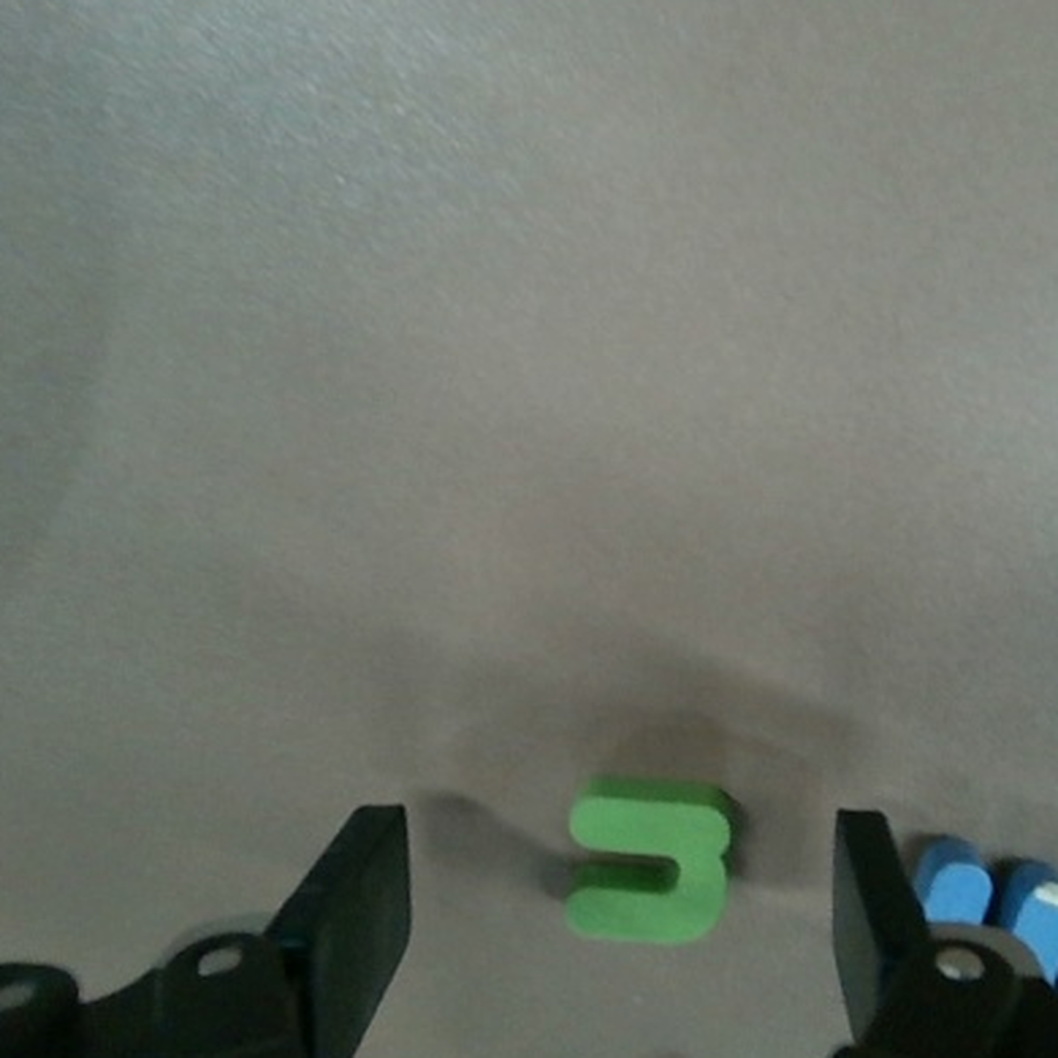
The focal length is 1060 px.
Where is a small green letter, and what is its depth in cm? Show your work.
Pixel: (665, 899)
Opposite edges: (644, 939), (653, 782)
Size in pixels = √((653 − 644)² + (939 − 782)²) = 157 px
Real size ≈ 2.4 cm
Distance = focal length × real size ÷ size in pixels = 1060 × 2.4 ÷ 157 = 16.2 cm
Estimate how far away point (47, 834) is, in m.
0.164
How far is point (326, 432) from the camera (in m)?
0.154
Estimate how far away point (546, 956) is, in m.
0.167
